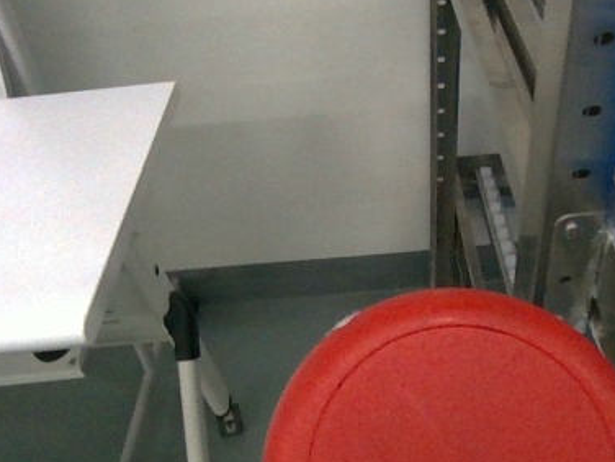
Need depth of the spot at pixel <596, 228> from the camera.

~490 mm

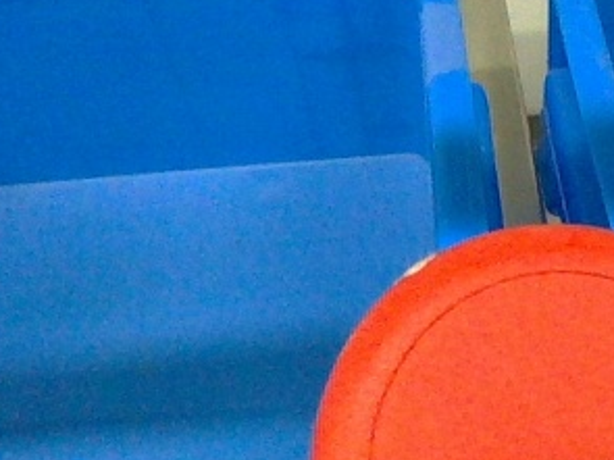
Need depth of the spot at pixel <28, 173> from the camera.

~503 mm

